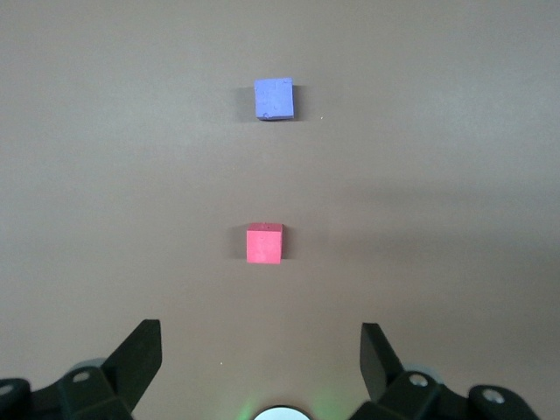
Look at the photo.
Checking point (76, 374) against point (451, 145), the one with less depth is point (76, 374).
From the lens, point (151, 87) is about 60.3 centimeters away.
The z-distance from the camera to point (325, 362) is 69.4 centimeters.
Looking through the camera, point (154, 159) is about 62.6 centimeters away.
